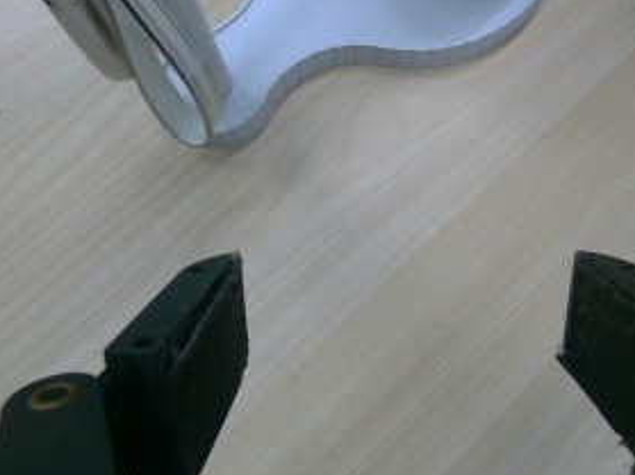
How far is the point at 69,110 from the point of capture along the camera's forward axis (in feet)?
0.903

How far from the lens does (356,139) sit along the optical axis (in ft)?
0.847

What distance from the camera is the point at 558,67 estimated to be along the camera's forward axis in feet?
0.859

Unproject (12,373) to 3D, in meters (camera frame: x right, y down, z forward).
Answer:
(-0.138, 0.062, 0.238)

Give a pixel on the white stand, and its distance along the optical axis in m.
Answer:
(388, 26), 0.260 m

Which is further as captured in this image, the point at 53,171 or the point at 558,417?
the point at 53,171

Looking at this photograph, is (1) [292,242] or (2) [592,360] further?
(1) [292,242]

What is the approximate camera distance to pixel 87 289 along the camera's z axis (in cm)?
24.6

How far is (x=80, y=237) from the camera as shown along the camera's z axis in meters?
0.254

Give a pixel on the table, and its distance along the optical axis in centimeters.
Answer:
[433,203], 24.5 centimeters

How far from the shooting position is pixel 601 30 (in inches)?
10.49

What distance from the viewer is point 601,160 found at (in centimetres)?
24.5

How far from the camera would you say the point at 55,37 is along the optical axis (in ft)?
0.948

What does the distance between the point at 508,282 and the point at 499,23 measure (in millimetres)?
138

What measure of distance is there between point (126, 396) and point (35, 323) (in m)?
0.203

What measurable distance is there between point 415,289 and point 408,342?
0.025m

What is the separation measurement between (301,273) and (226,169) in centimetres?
6.7

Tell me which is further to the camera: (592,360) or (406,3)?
(406,3)

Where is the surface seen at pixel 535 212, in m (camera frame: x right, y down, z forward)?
(0.111, -0.013, 0.240)
